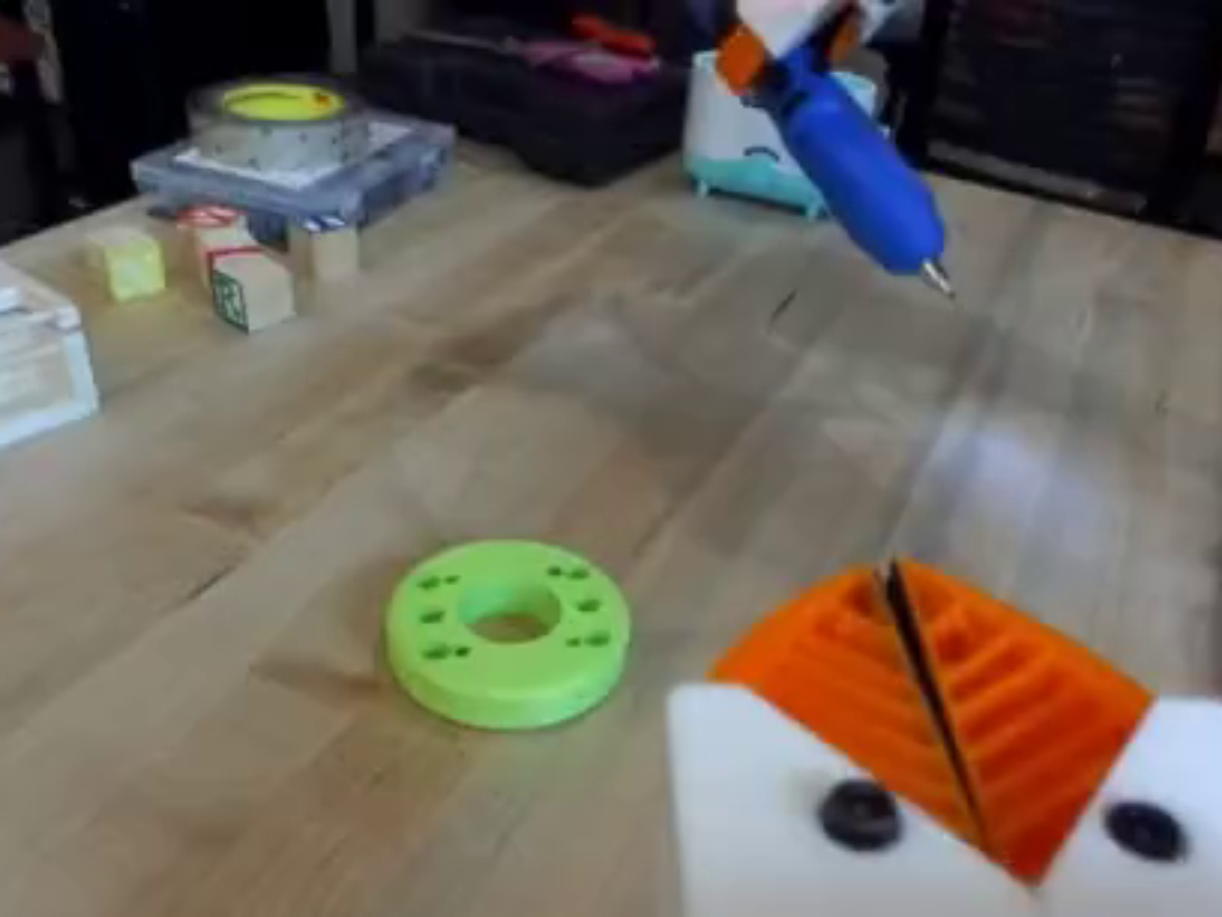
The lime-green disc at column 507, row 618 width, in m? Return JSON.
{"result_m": 0.085}
